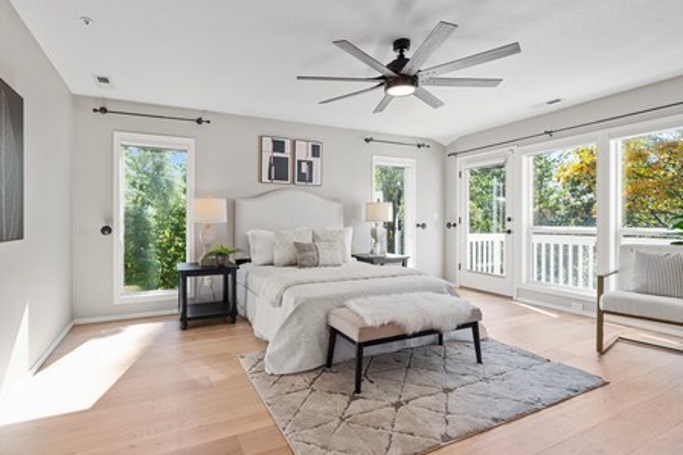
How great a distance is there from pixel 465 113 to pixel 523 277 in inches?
96.2

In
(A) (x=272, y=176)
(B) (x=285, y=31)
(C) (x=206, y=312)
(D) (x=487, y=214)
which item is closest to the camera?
(B) (x=285, y=31)

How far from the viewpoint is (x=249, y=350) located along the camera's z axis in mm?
3097

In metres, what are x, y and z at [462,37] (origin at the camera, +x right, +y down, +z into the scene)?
(0.94, -1.47, 2.86)

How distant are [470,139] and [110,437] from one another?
19.5 ft

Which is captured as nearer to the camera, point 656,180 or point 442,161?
point 656,180

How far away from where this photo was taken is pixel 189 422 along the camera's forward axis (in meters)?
1.97

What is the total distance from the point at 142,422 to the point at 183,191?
3030 millimetres

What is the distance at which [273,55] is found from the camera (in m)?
3.09

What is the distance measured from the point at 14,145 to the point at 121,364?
174 centimetres

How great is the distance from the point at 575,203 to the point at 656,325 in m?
1.63

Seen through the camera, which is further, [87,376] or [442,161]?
[442,161]

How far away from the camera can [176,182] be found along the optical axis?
438 cm

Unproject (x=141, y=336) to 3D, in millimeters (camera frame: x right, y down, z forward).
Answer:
(-1996, 1089, 3414)

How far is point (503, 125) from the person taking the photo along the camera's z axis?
5.49m

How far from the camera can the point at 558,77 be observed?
12.2 feet

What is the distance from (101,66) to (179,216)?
5.87 feet

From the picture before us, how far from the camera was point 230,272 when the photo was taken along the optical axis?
3.95 m

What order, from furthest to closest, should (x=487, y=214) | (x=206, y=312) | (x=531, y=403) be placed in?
(x=487, y=214) > (x=206, y=312) > (x=531, y=403)

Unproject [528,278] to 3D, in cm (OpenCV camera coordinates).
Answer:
(266, 74, 519)

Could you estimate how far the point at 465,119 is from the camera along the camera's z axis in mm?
5198

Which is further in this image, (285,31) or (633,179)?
(633,179)

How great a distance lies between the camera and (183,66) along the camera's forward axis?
3.24 meters
